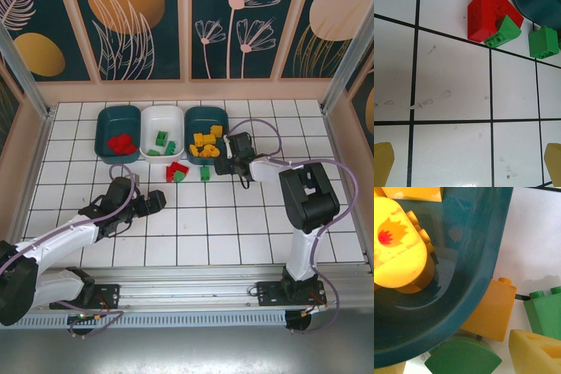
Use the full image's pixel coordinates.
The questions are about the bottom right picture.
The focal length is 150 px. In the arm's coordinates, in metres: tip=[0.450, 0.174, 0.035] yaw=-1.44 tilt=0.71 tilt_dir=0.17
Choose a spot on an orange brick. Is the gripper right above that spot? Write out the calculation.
Orange brick: pixel (493, 311)
Where the gripper would land: (457, 338)
Offset right in the picture ≈ 0.023 m
Offset up in the picture ≈ 0.016 m
Picture right, in the arm's axes = (cos(yaw), sin(yaw)) = (cos(-1.44), sin(-1.44)) = (0.130, -0.991)
Picture up, in the arm's axes = (-sin(yaw), cos(yaw)) = (0.991, 0.130)
Move = offset right × picture right + offset up × picture up = 0.023 × (0.130, -0.991) + 0.016 × (0.991, 0.130) = (0.019, -0.021) m
New position = tip + move = (0.450, 0.174) + (0.019, -0.021) = (0.469, 0.153) m
Distance to move = √(0.019² + (-0.021)²) = 0.028 m
Lined up (within 0.02 m)? 0.028 ≥ 0.02, so no
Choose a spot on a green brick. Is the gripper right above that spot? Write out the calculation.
Green brick: pixel (554, 313)
Where the gripper would land: (457, 338)
Offset right in the picture ≈ 0.063 m
Offset up in the picture ≈ 0.014 m
Picture right, in the arm's axes = (cos(yaw), sin(yaw)) = (cos(-1.44), sin(-1.44)) = (0.130, -0.991)
Picture up, in the arm's axes = (-sin(yaw), cos(yaw)) = (0.991, 0.130)
Move = offset right × picture right + offset up × picture up = 0.063 × (0.130, -0.991) + 0.014 × (0.991, 0.130) = (0.022, -0.061) m
New position = tip + move = (0.450, 0.174) + (0.022, -0.061) = (0.472, 0.113) m
Distance to move = √(0.022² + (-0.061)²) = 0.065 m
Lined up (within 0.02 m)? 0.065 ≥ 0.02, so no
